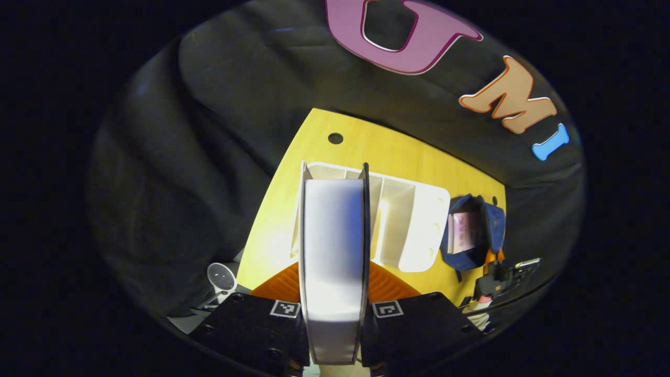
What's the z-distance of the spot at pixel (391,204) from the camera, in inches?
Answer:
~20.1 in
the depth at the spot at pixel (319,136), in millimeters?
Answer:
~593 mm
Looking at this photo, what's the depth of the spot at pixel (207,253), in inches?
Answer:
~27.0 in
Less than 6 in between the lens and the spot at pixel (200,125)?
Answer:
No
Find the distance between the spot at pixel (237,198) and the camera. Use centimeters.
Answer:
~74.3 cm
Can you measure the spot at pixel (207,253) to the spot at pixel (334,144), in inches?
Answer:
~37.0 in
